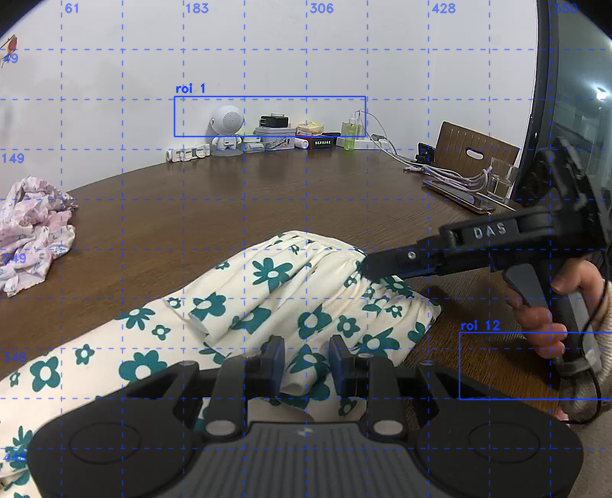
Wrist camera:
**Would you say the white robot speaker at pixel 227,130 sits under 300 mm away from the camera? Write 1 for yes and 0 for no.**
0

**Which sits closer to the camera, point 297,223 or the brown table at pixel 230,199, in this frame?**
point 297,223

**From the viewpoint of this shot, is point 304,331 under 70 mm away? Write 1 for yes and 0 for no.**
0

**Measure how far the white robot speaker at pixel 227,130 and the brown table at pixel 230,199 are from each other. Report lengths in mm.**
347

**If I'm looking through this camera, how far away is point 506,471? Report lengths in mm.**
37

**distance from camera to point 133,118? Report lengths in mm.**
488

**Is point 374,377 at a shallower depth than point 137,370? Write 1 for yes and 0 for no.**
1

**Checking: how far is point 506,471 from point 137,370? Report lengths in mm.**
178

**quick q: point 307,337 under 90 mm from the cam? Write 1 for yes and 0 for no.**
0

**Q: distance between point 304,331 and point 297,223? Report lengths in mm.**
196

